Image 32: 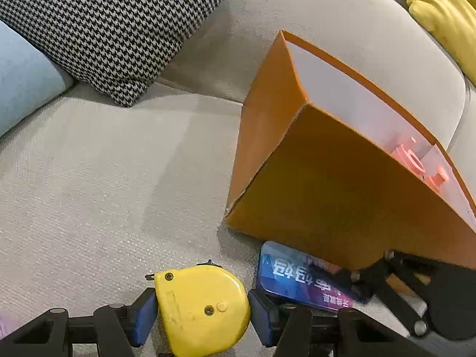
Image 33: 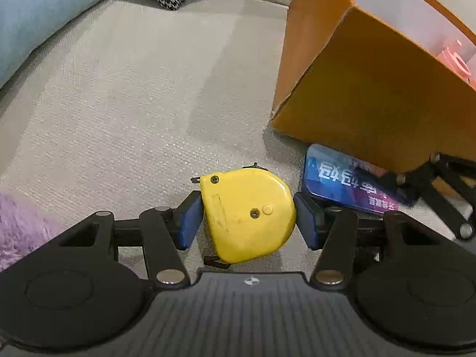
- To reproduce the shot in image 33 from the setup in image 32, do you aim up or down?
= down
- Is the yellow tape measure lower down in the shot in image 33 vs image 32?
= no
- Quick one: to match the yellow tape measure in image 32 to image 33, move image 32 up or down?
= up
